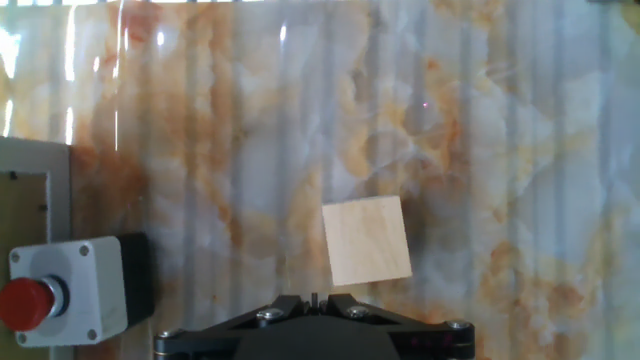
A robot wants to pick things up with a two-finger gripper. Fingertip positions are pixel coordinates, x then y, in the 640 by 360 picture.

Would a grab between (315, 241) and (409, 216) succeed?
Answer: Yes

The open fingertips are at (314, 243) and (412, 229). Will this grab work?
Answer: Yes

